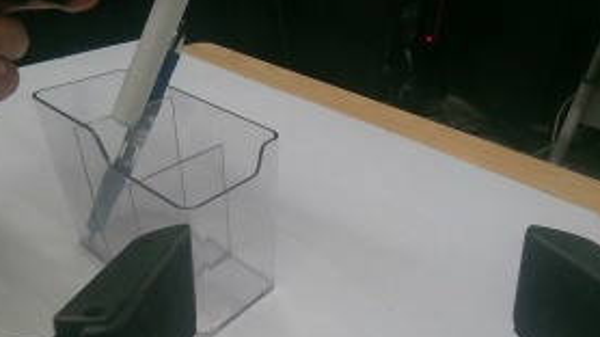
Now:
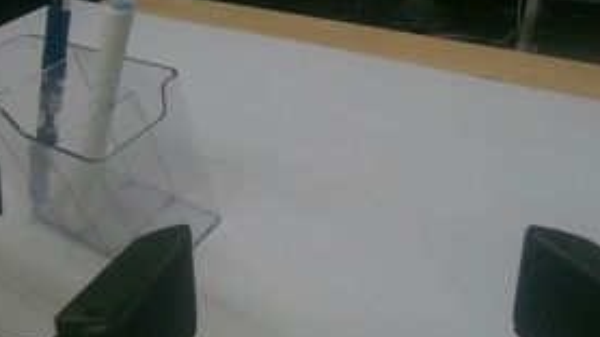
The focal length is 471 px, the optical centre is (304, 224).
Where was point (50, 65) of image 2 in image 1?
[151, 102]
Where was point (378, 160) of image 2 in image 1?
[438, 257]
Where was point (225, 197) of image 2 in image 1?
[279, 263]
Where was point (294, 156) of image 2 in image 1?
[353, 235]
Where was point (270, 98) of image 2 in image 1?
[333, 171]
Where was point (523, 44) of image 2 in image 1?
[555, 160]
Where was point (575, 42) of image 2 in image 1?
out of view
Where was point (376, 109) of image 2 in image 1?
[438, 203]
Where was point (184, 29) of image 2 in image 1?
[254, 88]
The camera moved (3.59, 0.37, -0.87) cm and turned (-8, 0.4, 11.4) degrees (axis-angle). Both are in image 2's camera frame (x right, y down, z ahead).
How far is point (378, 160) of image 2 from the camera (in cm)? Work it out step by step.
Match in image 1: (438, 257)
Lens distortion: small
With the camera's turn undone = (438, 257) rotated by (8, -0.4, -11.4) degrees = (432, 165)
Parallax in x = 432 - 378 = 54 px
Pixels from centre = 432 - 304 = 128 px
Depth = (focal length · move right - pixels from centre · move ahead) / parallax = (471 · 3.59 - 128 · (-0.87)) / 54 = (1690.89 - (-111.36)) / 54 = 1802.25 / 54 = 33.4 cm
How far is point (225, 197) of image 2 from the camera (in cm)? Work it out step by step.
Match in image 1: (279, 263)
Lens distortion: small
With the camera's turn undone = (279, 263) rotated by (8, -0.4, -11.4) degrees = (277, 202)
Parallax in x = 277 - 225 = 52 px
Pixels from centre = 277 - 304 = -27 px
Depth = (focal length · move right - pixels from centre · move ahead) / parallax = (471 · 3.59 - (-27) · (-0.87)) / 52 = (1690.89 - 23.49) / 52 = 1667.4 / 52 = 32.1 cm
